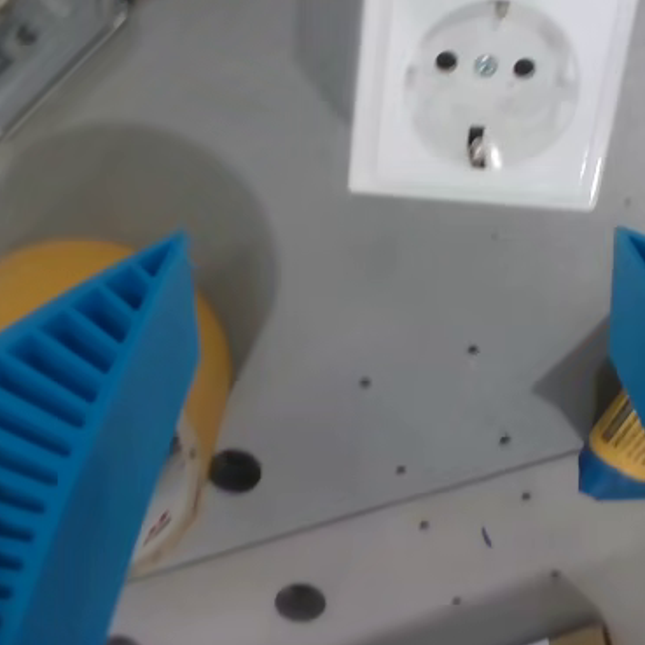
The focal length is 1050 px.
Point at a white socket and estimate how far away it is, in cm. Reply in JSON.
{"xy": [500, 9], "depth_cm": 23.8}
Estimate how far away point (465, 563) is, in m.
0.371
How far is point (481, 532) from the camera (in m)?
0.365
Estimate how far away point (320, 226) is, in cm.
31.2
